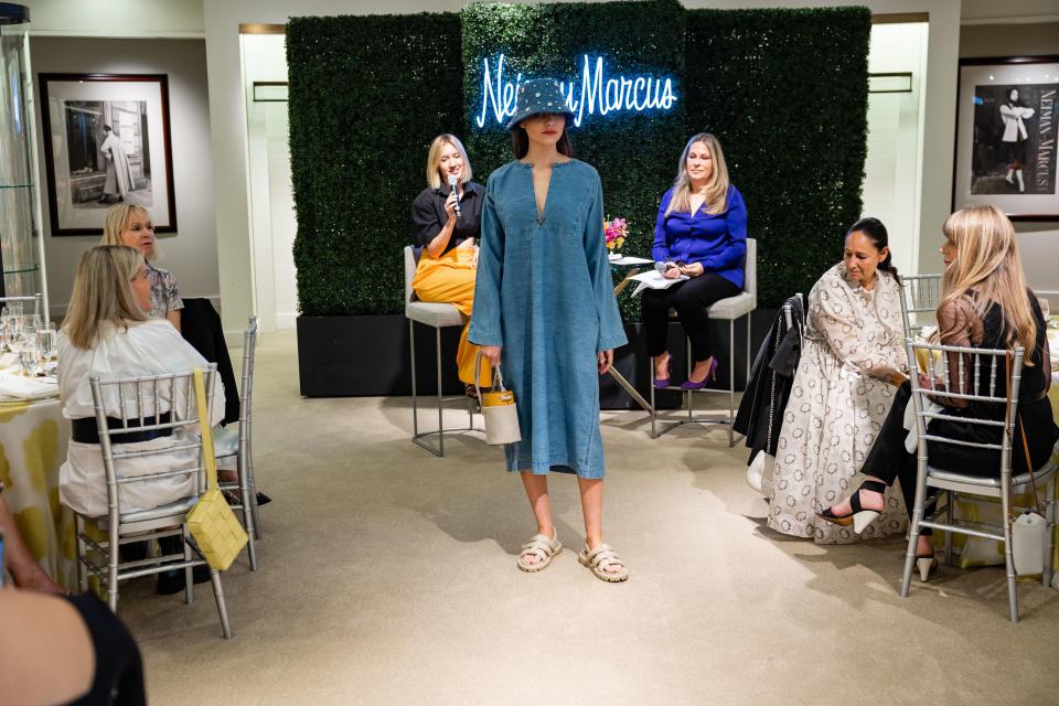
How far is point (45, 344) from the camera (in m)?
3.891
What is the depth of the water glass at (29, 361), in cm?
355.7
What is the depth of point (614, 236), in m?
5.703
